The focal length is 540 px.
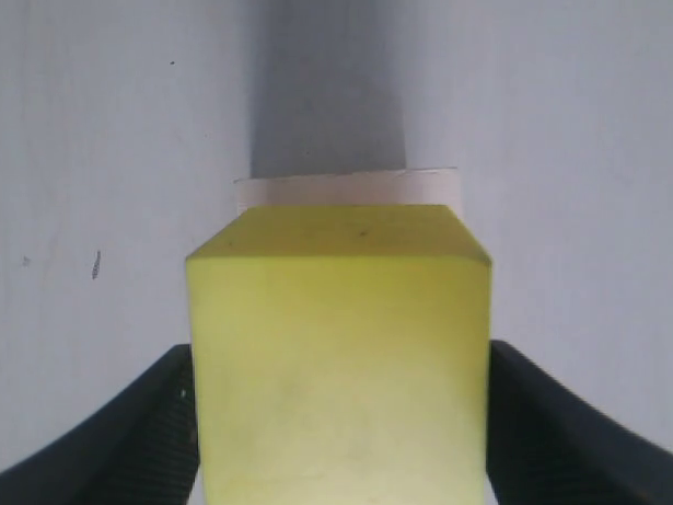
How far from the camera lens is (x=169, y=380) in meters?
0.098

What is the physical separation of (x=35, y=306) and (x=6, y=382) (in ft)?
0.129

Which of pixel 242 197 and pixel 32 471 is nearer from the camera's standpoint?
pixel 32 471

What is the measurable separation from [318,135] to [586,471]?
217 mm

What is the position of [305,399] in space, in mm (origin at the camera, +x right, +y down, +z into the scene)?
(-5, 26, 95)

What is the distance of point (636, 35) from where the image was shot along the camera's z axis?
278 mm

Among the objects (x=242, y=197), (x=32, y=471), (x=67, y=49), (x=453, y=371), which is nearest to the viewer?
(x=32, y=471)

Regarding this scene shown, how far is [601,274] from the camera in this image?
0.285 metres

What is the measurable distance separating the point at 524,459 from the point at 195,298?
6.2 centimetres

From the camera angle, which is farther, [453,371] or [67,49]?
[67,49]

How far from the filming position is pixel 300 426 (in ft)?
0.274

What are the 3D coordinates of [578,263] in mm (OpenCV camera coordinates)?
(125, 6, 282)

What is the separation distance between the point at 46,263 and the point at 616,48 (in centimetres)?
30.4

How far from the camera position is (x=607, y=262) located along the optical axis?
285 millimetres

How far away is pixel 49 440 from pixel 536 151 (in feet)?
0.919

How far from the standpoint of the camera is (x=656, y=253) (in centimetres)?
28.9

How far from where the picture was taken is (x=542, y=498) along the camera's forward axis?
0.283 feet

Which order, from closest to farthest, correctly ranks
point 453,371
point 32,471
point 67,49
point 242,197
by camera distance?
point 32,471 < point 453,371 < point 242,197 < point 67,49

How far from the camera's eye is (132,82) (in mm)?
259

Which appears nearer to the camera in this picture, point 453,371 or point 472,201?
point 453,371

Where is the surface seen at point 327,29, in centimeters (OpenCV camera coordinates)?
(-0.4, -11.1, 26.5)

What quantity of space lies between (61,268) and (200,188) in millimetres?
76

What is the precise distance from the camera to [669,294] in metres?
0.292
